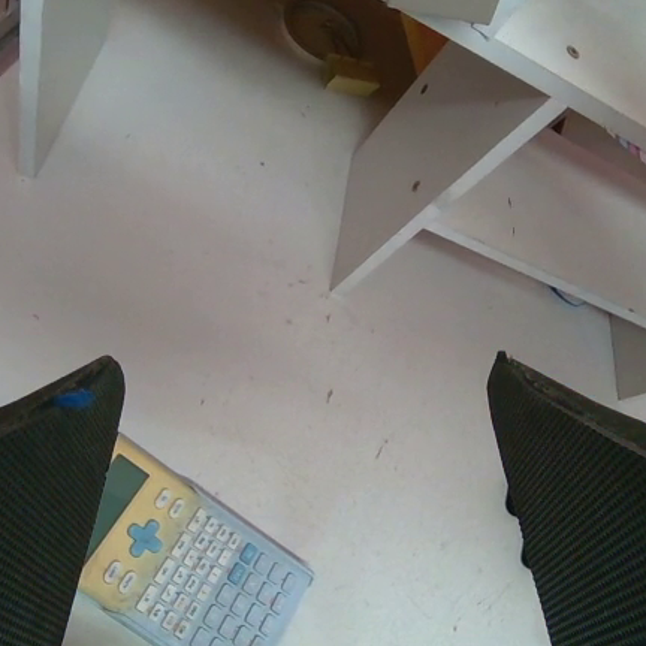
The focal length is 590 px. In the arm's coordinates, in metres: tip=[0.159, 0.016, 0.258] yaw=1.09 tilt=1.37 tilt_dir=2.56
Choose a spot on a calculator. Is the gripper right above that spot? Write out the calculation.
Calculator: at (180, 568)
Going straight down, the gripper lands at: (135, 497)
Offset right in the picture ≈ 0.030 m
Offset up in the picture ≈ -0.038 m
Picture right, in the arm's axes = (cos(yaw), sin(yaw)) = (cos(1.09), sin(1.09)) = (0.462, 0.887)
Picture up, in the arm's axes = (-sin(yaw), cos(yaw)) = (-0.887, 0.462)
Move = offset right × picture right + offset up × picture up = 0.030 × (0.462, 0.887) + (-0.038) × (-0.887, 0.462) = (0.048, 0.009) m
New position = tip + move = (0.159, 0.016) + (0.048, 0.009) = (0.207, 0.025) m
Length of the move = √(0.048² + 0.009²) = 0.049 m
Lined up (within 0.02 m)? 0.049 ≥ 0.02, so no
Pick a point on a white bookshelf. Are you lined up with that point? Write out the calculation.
White bookshelf: at (585, 38)
Going straight down, the gripper lands at: (135, 497)
Offset right in the picture ≈ 0.161 m
Offset up in the picture ≈ 0.204 m
Picture right, in the arm's axes = (cos(yaw), sin(yaw)) = (cos(1.09), sin(1.09)) = (0.462, 0.887)
Picture up, in the arm's axes = (-sin(yaw), cos(yaw)) = (-0.887, 0.462)
Move = offset right × picture right + offset up × picture up = 0.161 × (0.462, 0.887) + 0.204 × (-0.887, 0.462) = (-0.107, 0.237) m
New position = tip + move = (0.159, 0.016) + (-0.107, 0.237) = (0.052, 0.253) m
Length of the move = √((-0.107)² + 0.237²) = 0.260 m
Lined up (within 0.02 m)? 0.260 ≥ 0.02, so no
